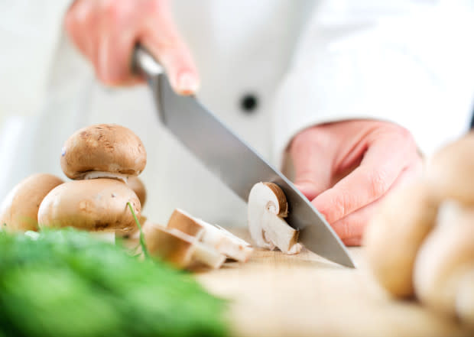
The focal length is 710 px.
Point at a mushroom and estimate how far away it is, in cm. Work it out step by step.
Position in the image: (399, 237)
Opposite edges: (385, 287), (416, 182)
Apparent size = √((416 - 385)² + (287 - 182)²) = 109 px
Real size ≈ 4.8 cm
Depth = focal length × real size / apparent size = 710 × 4.8 / 109 = 31.3 cm
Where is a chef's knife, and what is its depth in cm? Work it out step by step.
Position in the image: (235, 158)
Opposite edges: (134, 65), (352, 267)
Apparent size = √((352 - 134)² + (267 - 65)²) = 297 px
Real size ≈ 20.0 cm
Depth = focal length × real size / apparent size = 710 × 20.0 / 297 = 47.8 cm
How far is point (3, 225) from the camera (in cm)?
41.6
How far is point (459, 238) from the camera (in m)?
0.28
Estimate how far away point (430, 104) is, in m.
0.54
